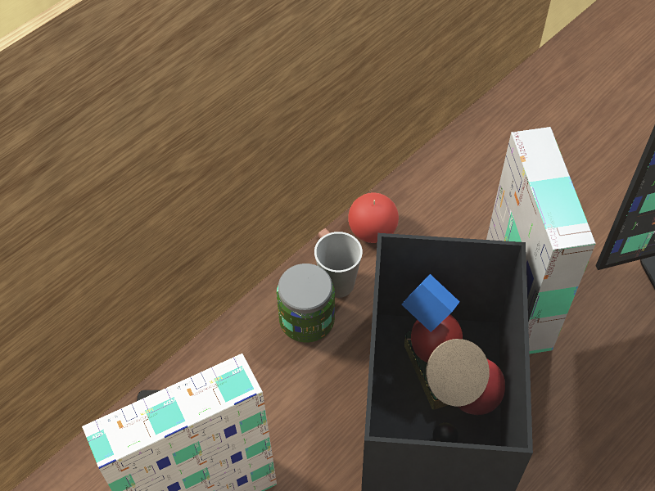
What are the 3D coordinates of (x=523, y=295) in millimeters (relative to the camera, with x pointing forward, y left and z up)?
(1265, -256, -66)

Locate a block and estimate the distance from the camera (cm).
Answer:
(431, 303), 131.5 cm

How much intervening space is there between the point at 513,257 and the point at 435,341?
159 mm

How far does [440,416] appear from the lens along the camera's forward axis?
4.610 ft

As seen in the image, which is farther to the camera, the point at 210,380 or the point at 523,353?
the point at 523,353

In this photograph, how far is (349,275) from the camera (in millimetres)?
1455

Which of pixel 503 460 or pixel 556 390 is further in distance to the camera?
pixel 556 390

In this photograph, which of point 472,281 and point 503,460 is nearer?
point 503,460

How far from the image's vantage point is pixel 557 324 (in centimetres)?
139.3

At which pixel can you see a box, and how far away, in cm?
(544, 228), 123.5 cm

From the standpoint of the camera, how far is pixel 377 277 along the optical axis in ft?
4.207

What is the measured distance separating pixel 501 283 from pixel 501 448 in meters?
0.309

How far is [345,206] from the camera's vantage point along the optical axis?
2349 mm

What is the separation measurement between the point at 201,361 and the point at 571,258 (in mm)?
573

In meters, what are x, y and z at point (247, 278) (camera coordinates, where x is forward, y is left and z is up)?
(2.197, 0.181, -0.075)

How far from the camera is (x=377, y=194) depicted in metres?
1.545

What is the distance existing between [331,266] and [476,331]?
0.247m

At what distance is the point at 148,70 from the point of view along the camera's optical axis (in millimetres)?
1502

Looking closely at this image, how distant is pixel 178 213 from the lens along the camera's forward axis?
1.816 m
